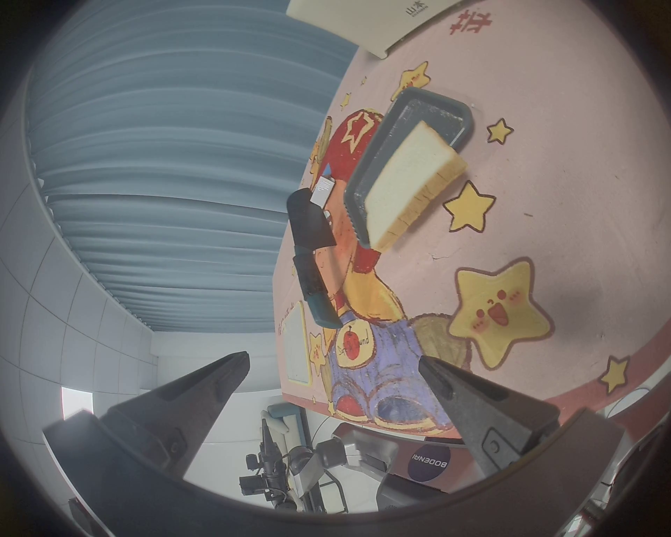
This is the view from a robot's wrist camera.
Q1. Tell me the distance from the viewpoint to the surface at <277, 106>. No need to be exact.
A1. 63 centimetres

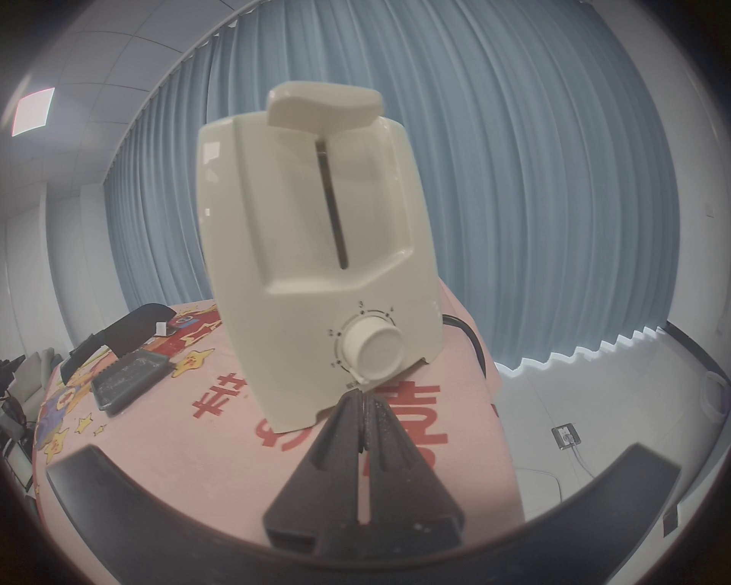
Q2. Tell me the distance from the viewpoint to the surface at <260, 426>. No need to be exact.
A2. 10 centimetres

